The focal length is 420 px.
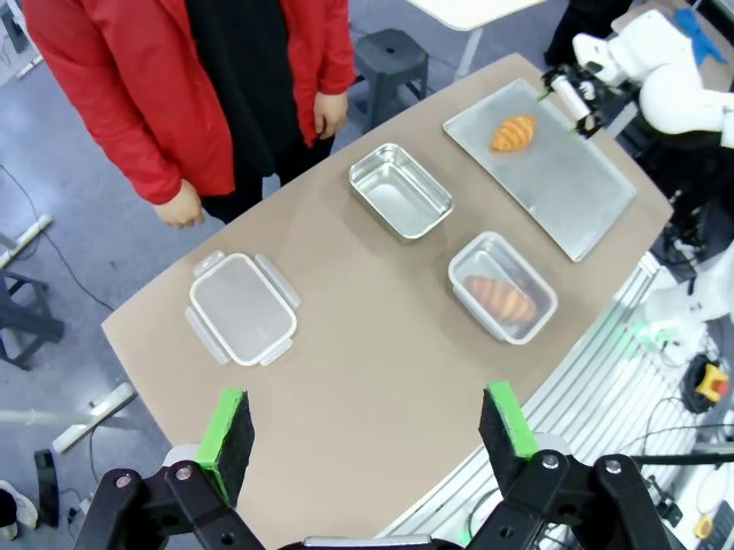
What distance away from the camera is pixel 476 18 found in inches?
39.72

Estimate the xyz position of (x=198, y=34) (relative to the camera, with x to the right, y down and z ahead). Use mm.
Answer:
(-220, -324, 448)

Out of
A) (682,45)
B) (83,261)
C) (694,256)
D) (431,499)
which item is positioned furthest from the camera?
(694,256)

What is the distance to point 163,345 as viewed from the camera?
67.2cm

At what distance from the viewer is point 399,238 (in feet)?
2.509

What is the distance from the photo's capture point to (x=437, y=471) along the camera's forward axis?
64.4 cm

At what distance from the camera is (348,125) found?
1.901 meters

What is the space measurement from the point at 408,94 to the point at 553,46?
3.479 feet

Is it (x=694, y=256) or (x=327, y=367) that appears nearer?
(x=327, y=367)

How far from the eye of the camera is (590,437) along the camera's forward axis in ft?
2.653

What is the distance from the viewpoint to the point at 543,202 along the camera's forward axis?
2.691 ft

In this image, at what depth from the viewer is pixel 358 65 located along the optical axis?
157.9 cm

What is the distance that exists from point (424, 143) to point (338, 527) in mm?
756

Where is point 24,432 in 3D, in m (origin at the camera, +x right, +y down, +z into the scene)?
(-1.530, 0.678, 1.310)

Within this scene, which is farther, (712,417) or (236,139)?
(712,417)

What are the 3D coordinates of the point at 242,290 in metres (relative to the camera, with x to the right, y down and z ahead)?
(-0.218, 0.016, 0.709)

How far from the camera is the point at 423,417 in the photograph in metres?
0.670

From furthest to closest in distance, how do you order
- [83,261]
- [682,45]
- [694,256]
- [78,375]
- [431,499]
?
[694,256], [83,261], [78,375], [431,499], [682,45]

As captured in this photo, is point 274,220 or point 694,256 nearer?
point 274,220

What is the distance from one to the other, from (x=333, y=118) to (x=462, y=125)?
29.5 centimetres

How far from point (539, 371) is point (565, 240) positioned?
28.4 centimetres

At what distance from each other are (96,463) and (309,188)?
1.456 meters

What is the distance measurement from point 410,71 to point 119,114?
133.9cm
